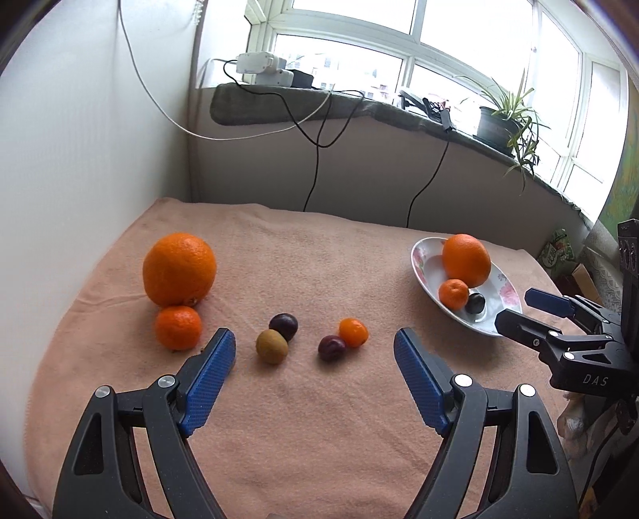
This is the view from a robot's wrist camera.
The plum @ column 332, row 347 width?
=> around 0.023 metres
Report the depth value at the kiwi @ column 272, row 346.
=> around 0.178 metres
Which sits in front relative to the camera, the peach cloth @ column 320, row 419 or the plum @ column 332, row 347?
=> the peach cloth
